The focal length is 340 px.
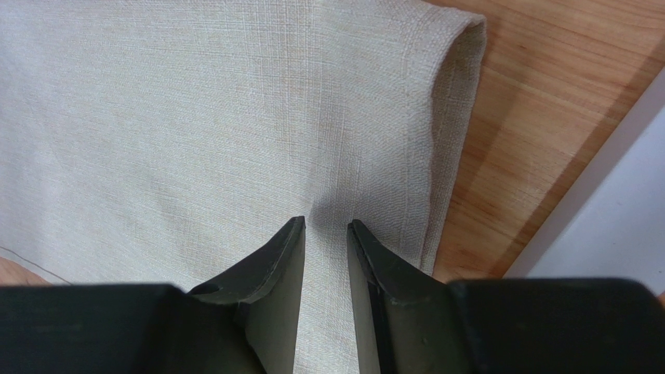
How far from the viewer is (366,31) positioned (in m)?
0.124

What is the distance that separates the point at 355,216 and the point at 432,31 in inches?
3.12

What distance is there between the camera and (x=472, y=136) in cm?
12.0

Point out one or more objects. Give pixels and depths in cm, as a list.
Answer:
- napkin (195, 117): 17.6 cm

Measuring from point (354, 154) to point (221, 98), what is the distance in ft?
0.244

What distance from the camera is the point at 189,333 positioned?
1.48 inches

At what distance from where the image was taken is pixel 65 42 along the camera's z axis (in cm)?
20.1

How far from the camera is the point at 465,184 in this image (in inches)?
4.95

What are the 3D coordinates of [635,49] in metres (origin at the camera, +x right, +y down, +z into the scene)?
(0.087, -0.039, 0.094)

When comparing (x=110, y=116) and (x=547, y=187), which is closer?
(x=547, y=187)

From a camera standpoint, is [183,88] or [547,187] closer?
[547,187]

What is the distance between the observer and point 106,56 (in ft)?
0.621

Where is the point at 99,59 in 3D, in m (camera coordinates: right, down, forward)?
(-0.133, -0.073, 0.193)

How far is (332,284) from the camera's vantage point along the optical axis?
0.545 ft

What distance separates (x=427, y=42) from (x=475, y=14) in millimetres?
16

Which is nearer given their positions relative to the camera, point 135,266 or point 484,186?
point 484,186

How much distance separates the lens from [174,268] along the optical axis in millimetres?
220

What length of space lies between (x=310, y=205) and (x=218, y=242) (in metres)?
0.070
